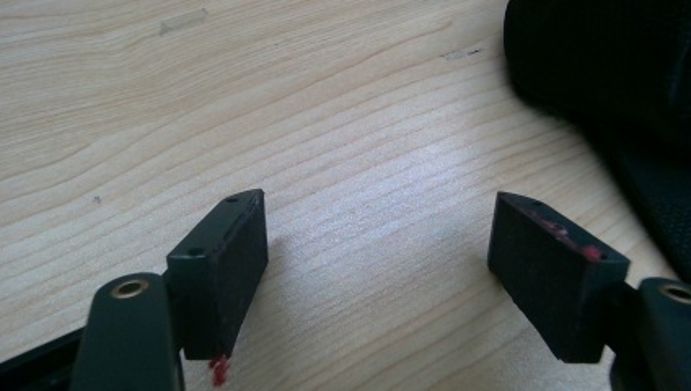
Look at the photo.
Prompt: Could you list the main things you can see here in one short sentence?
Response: I can see a pale wooden tabletop, two black gripper fingers and a black textured item in the top right corner.

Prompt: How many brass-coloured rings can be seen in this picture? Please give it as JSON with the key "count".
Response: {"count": 2}

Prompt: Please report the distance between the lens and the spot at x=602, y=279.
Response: approximately 2.8 inches

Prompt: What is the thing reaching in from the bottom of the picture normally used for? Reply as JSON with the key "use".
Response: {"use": "gripping and picking up objects"}

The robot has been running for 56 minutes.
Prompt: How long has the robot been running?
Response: 56 minutes

